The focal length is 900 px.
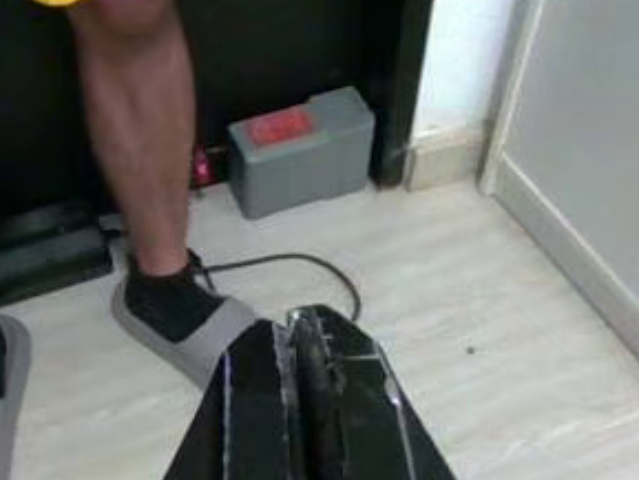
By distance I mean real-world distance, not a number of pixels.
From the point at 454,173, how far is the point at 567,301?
230mm

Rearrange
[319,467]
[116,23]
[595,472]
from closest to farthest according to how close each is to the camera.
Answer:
[319,467] < [116,23] < [595,472]

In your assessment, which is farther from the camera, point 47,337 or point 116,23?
point 47,337

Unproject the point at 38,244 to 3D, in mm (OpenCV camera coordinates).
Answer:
(-333, 5, 1057)

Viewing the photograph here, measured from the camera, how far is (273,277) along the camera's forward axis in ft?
3.643

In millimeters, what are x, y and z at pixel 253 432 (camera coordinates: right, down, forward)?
(-6, 17, 81)

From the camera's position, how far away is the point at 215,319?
0.965 meters

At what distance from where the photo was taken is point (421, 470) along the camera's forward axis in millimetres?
79

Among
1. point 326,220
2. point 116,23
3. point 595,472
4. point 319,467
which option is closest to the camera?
point 319,467

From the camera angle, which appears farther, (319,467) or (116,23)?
(116,23)

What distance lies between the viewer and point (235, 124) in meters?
1.109

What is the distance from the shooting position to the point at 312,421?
86 millimetres

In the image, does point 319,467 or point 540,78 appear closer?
point 319,467

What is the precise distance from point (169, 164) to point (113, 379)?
289 millimetres

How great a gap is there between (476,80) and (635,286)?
30.9 centimetres

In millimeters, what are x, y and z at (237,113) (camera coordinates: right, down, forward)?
(-100, -154, 1111)

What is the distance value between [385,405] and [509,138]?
109.1 cm

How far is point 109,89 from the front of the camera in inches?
30.73

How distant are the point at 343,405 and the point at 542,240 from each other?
1.086 m

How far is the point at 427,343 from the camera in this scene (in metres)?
1.055

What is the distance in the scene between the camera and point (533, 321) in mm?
1078

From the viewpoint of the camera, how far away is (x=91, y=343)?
1.036 metres

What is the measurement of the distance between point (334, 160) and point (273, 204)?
0.097 m
